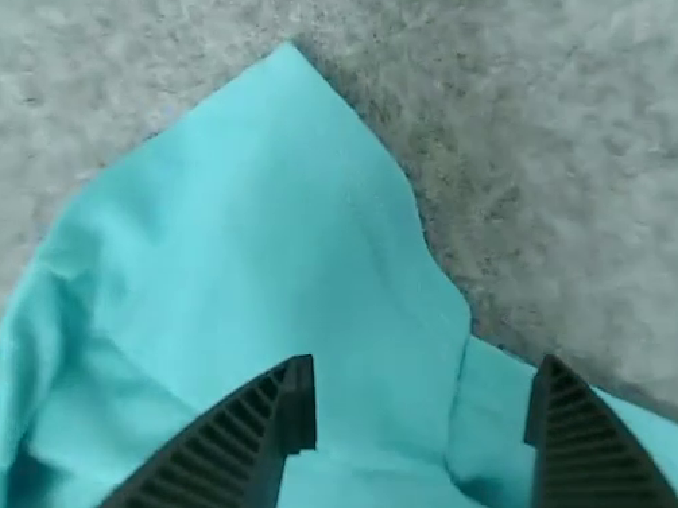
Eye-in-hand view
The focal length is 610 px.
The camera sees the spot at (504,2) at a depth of 17.8 cm.
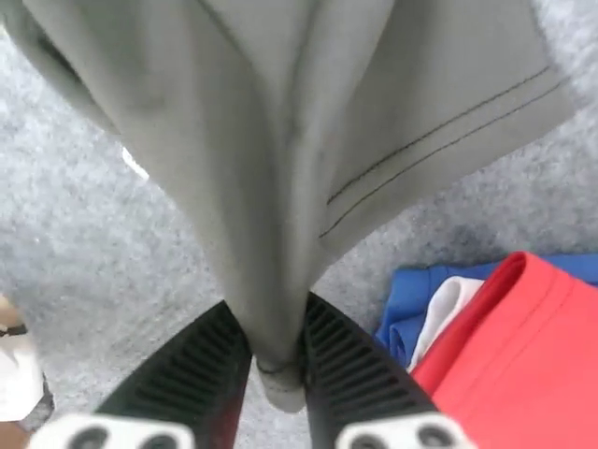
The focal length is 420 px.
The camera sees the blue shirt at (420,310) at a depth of 19.1 cm.
